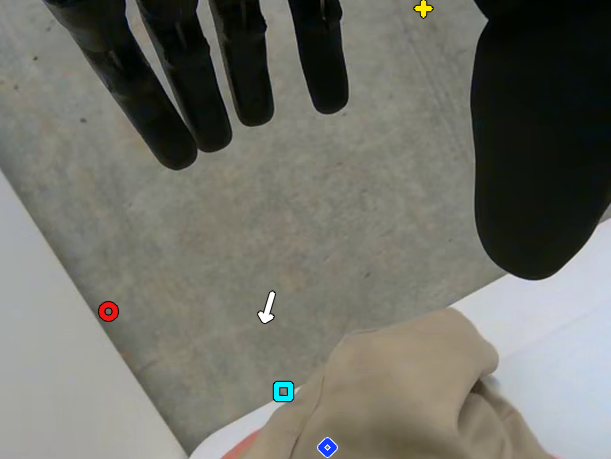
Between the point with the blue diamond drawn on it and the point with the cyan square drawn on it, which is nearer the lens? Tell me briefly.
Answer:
The point with the blue diamond drawn on it is closest.
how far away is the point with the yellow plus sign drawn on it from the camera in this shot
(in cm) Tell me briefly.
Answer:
It's about 59.4 cm away.
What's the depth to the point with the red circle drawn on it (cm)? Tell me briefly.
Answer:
It's 64.2 cm away.
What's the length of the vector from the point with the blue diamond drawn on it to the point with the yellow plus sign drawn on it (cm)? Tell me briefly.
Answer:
Roughly 55.1 cm.
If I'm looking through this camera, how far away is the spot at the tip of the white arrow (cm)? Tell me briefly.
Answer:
It's roughly 65.8 cm from the lens.
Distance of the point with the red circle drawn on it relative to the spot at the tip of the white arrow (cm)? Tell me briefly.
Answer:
Approximately 21.8 cm.
